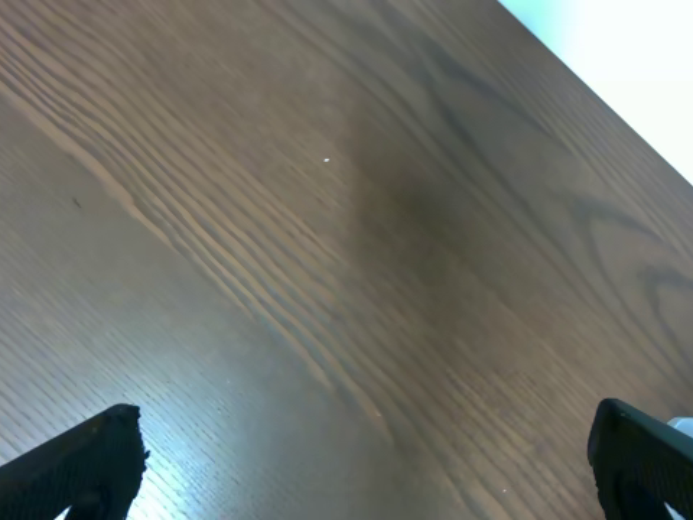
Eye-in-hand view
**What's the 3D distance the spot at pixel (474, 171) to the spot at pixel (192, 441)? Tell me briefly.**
About 0.305 m apart.

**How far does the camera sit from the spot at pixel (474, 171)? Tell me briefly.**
Maybe 0.399 m.

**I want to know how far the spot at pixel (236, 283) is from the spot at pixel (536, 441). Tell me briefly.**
About 0.269 m, straight-line.

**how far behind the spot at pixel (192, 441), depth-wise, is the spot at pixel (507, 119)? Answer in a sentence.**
The spot at pixel (507, 119) sits 0.085 m further back.

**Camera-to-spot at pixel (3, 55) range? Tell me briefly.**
0.346 m, roughly.

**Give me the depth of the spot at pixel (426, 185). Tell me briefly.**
Looks like 0.390 m.

